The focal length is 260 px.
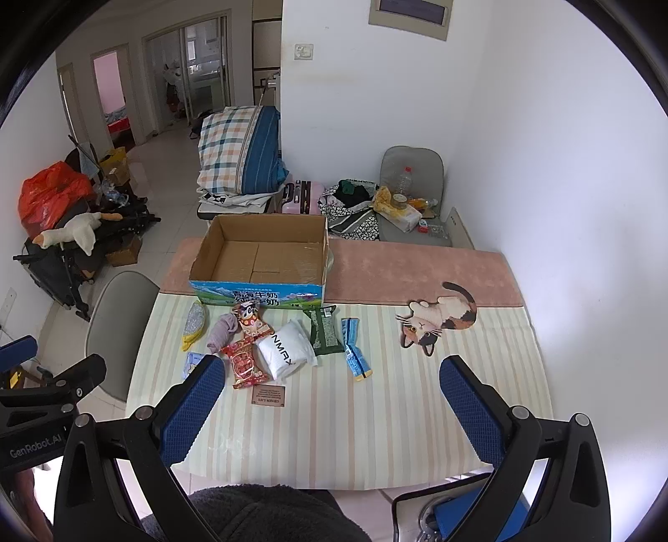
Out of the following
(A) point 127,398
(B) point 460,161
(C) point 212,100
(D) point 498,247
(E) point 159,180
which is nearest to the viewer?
(A) point 127,398

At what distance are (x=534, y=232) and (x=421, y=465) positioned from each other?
82.2 cm

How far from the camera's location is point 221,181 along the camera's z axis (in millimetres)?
1278

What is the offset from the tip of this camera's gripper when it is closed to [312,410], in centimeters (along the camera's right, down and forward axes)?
(-4.2, 24.4, 39.3)

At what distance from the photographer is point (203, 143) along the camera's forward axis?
124.2 centimetres

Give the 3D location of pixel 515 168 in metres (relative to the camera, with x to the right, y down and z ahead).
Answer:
(0.730, -0.456, 0.753)

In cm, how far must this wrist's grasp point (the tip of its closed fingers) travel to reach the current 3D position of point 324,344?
48.5

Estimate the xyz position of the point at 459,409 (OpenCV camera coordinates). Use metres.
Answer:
(0.053, 0.052, 0.089)

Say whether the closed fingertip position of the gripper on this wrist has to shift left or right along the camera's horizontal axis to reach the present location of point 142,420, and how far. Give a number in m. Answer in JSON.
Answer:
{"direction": "left", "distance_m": 0.065}

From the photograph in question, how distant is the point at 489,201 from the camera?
96.1 cm

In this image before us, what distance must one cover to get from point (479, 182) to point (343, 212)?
74.6 centimetres

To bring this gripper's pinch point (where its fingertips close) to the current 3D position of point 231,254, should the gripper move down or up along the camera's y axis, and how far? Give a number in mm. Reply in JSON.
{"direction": "up", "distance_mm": 128}

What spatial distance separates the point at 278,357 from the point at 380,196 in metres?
1.125

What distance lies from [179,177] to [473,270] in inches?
115.30

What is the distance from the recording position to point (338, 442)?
48.1 centimetres

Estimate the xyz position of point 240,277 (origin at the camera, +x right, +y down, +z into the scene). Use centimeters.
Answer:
(-25.9, -1.9, 70.9)

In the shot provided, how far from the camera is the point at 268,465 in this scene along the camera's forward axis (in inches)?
17.18

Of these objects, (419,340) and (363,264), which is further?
(363,264)

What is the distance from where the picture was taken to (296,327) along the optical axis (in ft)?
1.945

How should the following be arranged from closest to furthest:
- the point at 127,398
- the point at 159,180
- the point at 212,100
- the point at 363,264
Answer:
the point at 127,398 → the point at 363,264 → the point at 159,180 → the point at 212,100

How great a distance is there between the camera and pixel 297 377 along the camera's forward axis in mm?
566

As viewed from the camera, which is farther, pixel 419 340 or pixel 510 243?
pixel 510 243

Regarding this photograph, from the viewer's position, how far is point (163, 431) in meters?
0.060

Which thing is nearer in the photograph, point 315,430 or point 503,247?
point 315,430

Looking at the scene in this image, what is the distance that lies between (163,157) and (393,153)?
3.221 m

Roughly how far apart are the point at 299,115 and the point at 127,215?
5.223 ft

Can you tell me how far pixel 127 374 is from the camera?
501mm
